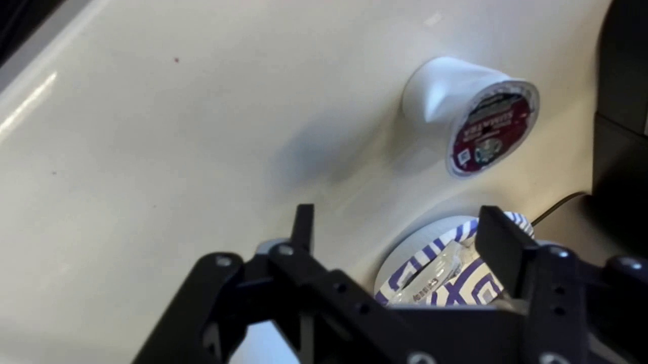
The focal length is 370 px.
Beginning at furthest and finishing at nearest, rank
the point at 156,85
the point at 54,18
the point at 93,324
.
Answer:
the point at 93,324 → the point at 156,85 → the point at 54,18

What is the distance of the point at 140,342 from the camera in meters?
0.230

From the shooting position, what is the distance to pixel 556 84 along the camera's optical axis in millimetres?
246

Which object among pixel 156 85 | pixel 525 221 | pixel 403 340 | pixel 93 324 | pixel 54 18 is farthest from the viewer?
pixel 525 221

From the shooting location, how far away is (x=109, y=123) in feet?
0.460

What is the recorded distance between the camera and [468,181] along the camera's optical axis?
277 mm

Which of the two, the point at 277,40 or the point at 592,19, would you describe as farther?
the point at 592,19

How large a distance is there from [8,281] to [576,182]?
0.420m

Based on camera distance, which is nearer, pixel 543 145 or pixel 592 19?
pixel 592 19

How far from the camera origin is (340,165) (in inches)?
8.15

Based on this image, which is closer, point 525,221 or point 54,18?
point 54,18

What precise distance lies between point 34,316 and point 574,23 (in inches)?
12.95

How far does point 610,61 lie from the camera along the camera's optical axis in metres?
0.225

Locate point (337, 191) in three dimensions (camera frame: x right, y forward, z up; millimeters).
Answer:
(6, 220, -5)

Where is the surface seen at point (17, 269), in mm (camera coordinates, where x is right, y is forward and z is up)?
(-135, 163, -38)

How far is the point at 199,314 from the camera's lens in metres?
0.089

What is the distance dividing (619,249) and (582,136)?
0.335ft

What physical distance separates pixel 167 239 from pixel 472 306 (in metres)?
0.149

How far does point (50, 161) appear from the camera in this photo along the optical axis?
0.140 metres

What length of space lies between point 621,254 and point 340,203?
0.840 feet

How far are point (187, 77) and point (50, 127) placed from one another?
0.051m

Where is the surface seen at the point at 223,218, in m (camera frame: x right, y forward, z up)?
(-0.054, 0.195, -0.019)

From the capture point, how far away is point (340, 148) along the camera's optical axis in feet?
0.653
